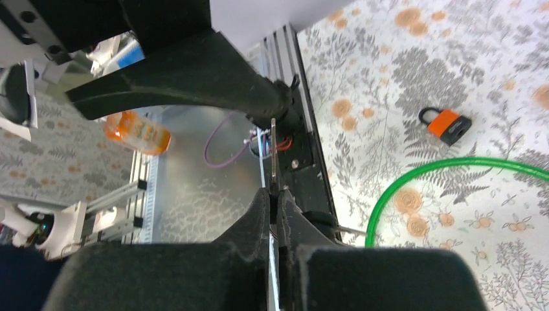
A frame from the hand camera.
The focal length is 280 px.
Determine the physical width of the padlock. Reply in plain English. About 43 mm.
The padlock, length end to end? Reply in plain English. Somewhere around 69 mm.
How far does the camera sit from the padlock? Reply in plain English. The depth is 411 mm.
